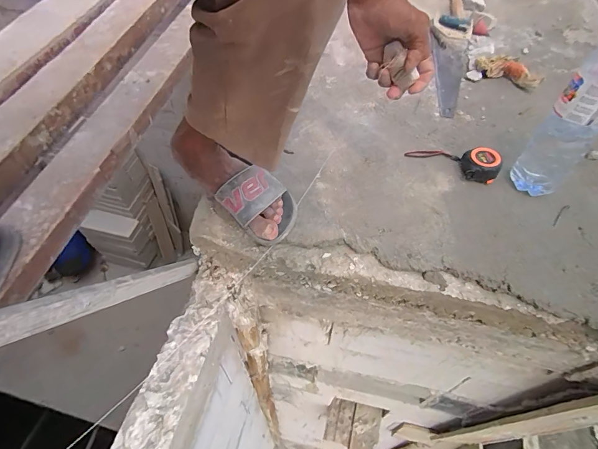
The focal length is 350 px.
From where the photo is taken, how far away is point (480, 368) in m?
0.867

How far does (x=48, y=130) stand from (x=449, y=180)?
2.739 ft

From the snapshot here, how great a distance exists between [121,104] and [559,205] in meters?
0.957

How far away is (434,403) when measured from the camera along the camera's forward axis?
1172mm

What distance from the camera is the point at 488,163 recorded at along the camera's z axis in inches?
27.11

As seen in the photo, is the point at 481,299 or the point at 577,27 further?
the point at 577,27

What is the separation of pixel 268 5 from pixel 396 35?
24.9cm

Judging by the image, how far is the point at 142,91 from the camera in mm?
828

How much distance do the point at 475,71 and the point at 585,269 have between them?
0.602m

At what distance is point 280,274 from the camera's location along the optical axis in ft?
2.181

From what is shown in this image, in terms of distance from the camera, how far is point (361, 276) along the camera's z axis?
0.609 meters

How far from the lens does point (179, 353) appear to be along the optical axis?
0.620m

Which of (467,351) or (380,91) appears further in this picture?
(380,91)

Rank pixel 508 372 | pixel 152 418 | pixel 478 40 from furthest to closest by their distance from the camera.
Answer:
pixel 478 40 → pixel 508 372 → pixel 152 418

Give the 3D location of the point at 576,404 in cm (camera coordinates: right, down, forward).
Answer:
(60.7, 39.3, 75.8)

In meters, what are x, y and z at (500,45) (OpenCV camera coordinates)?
(0.641, -0.567, 1.098)

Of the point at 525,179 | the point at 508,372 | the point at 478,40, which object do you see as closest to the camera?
the point at 525,179

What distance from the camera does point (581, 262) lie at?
0.611 meters

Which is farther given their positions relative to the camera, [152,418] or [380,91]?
[380,91]

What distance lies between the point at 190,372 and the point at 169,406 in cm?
5.7

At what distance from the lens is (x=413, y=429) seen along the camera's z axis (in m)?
1.598

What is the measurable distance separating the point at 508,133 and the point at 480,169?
22.0 cm

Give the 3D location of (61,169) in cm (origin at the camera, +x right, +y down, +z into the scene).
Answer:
(-43.6, -10.1, 66.6)
